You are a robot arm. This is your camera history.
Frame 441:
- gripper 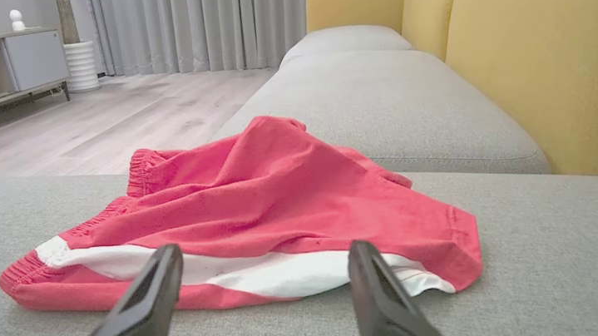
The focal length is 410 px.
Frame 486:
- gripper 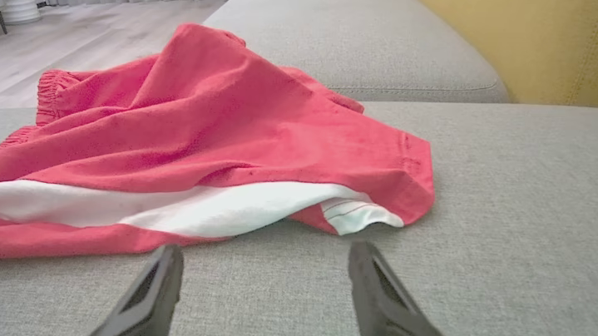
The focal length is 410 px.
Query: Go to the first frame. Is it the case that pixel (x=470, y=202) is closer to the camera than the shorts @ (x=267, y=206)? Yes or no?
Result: No
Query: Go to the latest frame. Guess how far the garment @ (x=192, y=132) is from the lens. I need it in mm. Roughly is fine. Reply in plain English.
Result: Approximately 251mm.
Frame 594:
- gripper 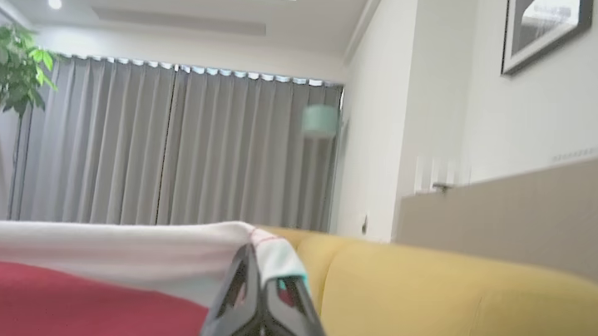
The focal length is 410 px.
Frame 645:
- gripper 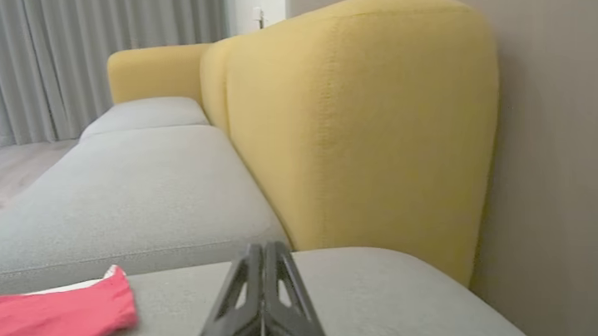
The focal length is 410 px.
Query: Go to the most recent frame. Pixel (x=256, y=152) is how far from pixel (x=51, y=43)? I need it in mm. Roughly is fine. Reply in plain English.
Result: About 3079mm, straight-line.
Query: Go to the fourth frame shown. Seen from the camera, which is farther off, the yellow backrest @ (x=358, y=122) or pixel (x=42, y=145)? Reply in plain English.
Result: Pixel (x=42, y=145), I'd say.
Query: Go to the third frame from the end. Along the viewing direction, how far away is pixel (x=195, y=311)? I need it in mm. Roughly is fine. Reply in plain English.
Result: It's about 178mm away.
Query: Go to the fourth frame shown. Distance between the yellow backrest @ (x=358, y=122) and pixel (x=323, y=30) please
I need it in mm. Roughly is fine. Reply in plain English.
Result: They're about 143mm apart.
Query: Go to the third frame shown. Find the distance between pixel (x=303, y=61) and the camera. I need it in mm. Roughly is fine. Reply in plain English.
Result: Maybe 4015mm.
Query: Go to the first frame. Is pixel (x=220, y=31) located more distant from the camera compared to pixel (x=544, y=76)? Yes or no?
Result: Yes
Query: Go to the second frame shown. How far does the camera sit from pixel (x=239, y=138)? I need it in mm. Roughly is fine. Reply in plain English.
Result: Approximately 263mm.
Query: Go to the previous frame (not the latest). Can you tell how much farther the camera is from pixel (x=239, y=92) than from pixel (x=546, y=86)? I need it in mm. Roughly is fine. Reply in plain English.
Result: by 2517mm
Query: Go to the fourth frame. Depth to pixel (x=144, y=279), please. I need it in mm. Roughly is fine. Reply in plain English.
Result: Depth: 458mm.
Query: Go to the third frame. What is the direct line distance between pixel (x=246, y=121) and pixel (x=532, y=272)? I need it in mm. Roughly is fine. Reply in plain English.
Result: Estimated: 3426mm.
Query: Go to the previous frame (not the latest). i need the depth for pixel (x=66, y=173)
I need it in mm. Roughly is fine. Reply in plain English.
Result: Around 3651mm.
